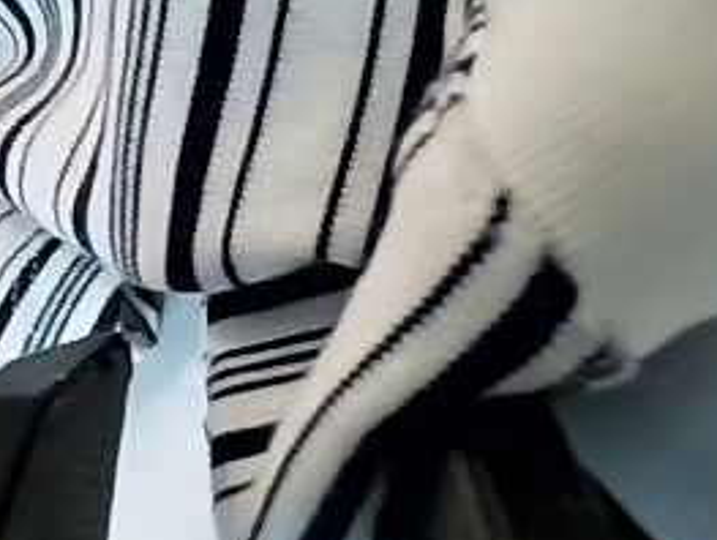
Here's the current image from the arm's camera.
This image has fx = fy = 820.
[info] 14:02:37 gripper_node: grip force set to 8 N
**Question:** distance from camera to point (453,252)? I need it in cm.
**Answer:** 6.4 centimetres

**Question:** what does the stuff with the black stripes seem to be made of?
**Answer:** knitted fabric

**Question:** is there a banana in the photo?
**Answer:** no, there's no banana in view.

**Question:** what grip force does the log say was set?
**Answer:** 8 N

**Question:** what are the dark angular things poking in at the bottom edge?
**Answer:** probably the gripper's fingers

